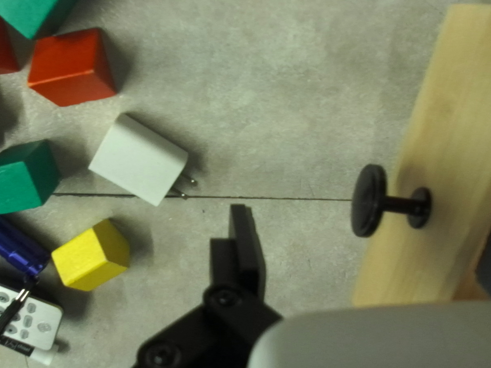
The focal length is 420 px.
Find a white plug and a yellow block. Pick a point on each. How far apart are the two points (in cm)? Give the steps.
White plug: at (139, 161), depth ≈ 27.1 cm
Yellow block: at (92, 258), depth ≈ 29.2 cm
Difference in the image plane ≈ 7.4 cm
Depth difference = 29.2 - 27.1 = 2.1 cm
Distance = √(difference in the image plane² + depth difference²) = √(7.4² + 2.1²) = 7.7 cm
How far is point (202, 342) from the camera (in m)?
0.100
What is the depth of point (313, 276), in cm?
33.5
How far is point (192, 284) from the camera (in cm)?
34.4
